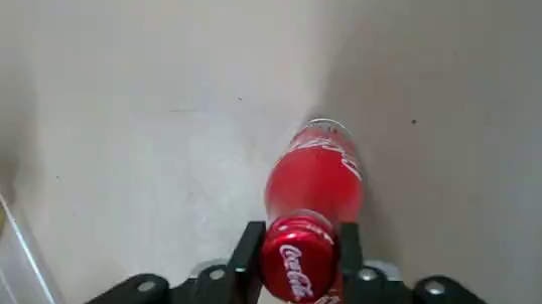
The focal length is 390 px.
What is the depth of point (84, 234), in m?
0.335
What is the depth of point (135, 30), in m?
0.310
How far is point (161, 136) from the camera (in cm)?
32.0
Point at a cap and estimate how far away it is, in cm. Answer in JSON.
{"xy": [298, 248], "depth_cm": 12.9}
